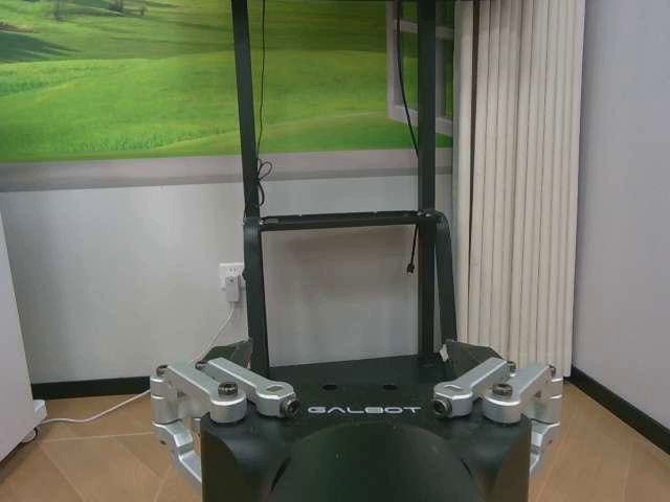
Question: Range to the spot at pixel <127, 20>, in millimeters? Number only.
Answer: 1179

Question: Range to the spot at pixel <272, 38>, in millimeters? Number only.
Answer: 1218

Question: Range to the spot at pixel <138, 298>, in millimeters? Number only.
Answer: 1327

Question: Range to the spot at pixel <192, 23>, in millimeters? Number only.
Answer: 1194

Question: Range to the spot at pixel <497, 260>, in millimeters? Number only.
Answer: 1244

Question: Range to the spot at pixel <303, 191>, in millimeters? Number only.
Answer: 1311

